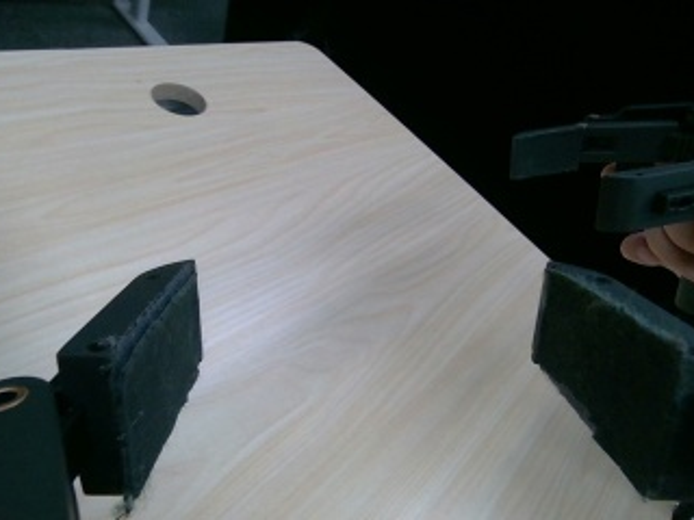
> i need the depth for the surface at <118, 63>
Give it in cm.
42.1cm
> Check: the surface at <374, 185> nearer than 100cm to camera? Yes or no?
Yes
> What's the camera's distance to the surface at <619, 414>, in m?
0.078m
